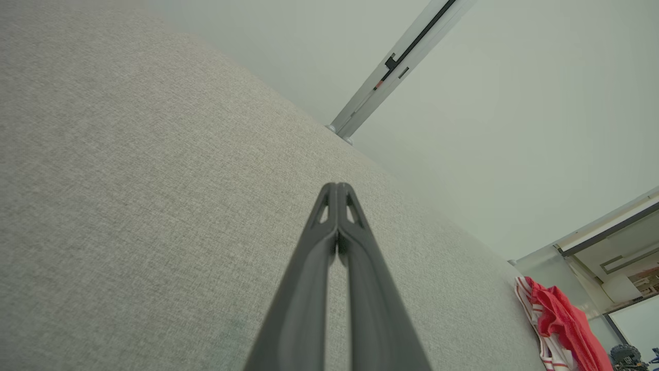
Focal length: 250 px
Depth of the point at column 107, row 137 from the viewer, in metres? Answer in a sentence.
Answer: The point at column 107, row 137 is at a depth of 0.18 metres.
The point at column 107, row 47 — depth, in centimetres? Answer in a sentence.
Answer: The z-distance from the camera to the point at column 107, row 47 is 24 centimetres.
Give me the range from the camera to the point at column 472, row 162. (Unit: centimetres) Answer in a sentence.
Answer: Along the camera's viewing axis, the point at column 472, row 162 is 82 centimetres out.
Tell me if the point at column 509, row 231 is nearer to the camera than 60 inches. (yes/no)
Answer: Yes
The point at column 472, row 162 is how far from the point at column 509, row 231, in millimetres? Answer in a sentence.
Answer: A straight line from the point at column 509, row 231 to the point at column 472, row 162 would be 410 millimetres long.
